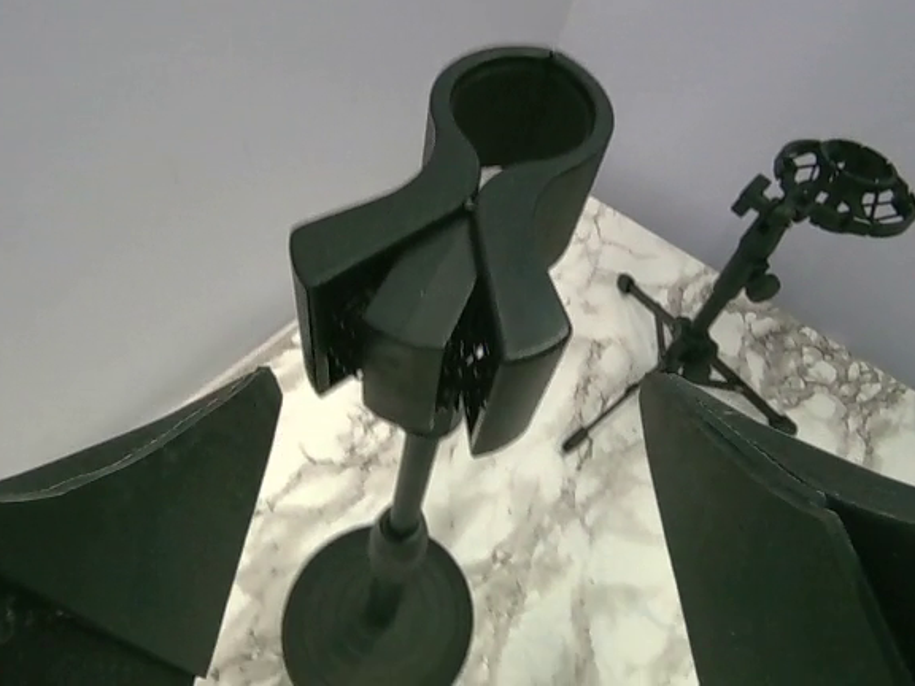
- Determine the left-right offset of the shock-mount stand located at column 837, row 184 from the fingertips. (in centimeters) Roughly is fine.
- 24 centimeters right
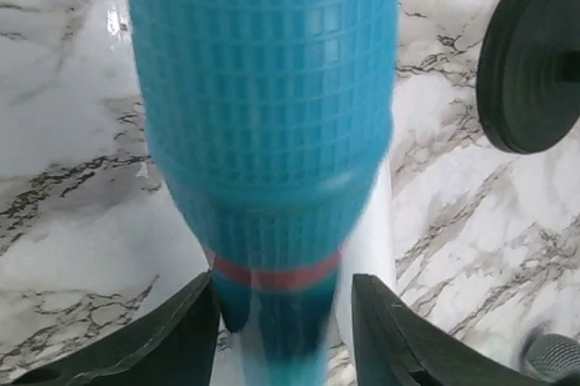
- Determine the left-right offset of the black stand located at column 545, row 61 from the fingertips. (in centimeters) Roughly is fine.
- 14 centimeters right
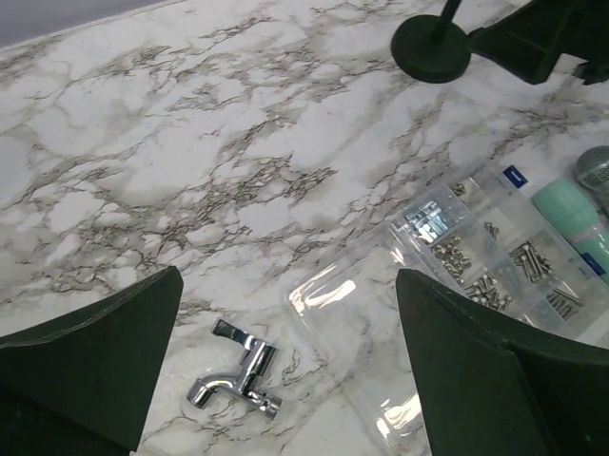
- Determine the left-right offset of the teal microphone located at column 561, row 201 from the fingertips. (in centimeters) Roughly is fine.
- 29 centimeters right
